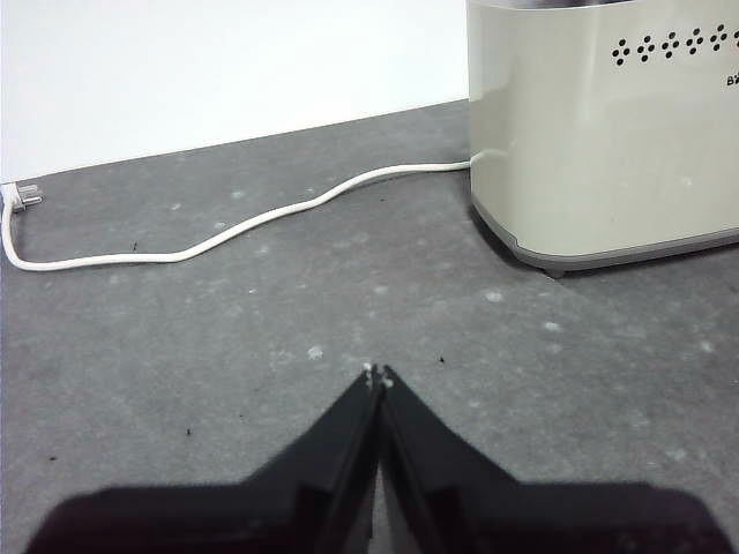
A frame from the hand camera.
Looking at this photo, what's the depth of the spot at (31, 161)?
26.6 inches.
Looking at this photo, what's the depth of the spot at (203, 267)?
17.2 inches.
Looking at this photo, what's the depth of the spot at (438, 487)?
3.0 inches.
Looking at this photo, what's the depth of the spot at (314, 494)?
2.5 inches.
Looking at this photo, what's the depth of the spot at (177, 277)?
16.9 inches.
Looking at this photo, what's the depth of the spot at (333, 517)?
3.0 inches.
